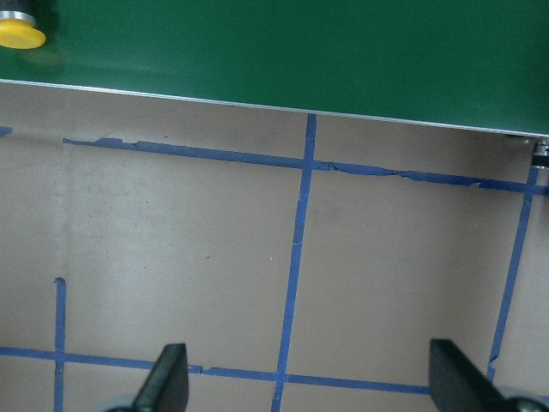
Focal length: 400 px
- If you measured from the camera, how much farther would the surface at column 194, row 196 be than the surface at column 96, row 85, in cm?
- I'd say 9.0 centimetres.
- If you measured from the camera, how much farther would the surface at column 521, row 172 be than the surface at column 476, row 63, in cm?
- I'd say 8.5 centimetres.
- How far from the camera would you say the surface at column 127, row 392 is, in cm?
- Close to 45.6 centimetres.
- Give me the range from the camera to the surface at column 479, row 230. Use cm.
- Looks like 42.6 centimetres.
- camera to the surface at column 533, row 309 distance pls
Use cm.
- Depth: 44.3 centimetres.
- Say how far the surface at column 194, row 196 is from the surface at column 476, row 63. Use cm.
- Best guess: 28.8 centimetres.
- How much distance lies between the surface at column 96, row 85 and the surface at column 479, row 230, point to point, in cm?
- About 39.8 centimetres, straight-line.
